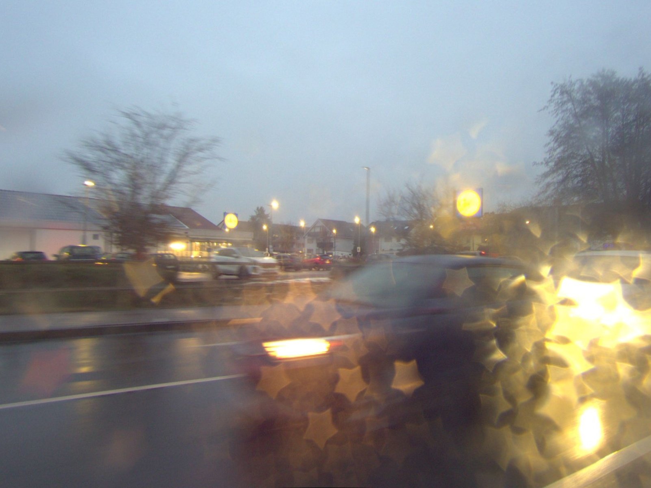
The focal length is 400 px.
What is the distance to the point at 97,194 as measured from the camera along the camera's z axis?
51.7ft

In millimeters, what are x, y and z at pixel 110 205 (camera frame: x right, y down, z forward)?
(-7745, -1333, 14475)

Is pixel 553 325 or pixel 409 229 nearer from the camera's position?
pixel 553 325

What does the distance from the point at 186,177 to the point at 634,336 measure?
51.1 feet

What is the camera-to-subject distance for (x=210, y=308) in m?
9.94

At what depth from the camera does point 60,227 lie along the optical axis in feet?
125

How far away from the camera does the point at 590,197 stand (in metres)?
33.8

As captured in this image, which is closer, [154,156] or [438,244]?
[154,156]

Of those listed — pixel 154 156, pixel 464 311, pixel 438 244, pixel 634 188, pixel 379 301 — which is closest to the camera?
pixel 379 301

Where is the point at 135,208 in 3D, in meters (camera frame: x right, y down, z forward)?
(-7.22, -1.29, 15.31)

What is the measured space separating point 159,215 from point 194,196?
234 centimetres

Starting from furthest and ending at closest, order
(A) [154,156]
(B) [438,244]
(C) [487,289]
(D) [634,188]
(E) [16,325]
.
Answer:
(D) [634,188] > (B) [438,244] > (A) [154,156] > (E) [16,325] > (C) [487,289]

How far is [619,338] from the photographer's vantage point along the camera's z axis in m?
5.60

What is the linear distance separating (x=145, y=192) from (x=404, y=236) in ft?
55.5

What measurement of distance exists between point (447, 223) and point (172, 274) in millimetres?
15067

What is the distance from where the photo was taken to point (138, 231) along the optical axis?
15.7m

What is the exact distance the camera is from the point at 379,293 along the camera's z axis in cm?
347

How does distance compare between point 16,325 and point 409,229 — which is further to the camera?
point 409,229

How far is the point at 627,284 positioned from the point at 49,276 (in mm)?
16790

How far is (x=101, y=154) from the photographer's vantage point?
14.2 meters

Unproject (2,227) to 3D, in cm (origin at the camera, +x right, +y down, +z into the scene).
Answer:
(-2803, -136, 3503)

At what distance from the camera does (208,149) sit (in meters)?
16.3

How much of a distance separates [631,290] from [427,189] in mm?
18609
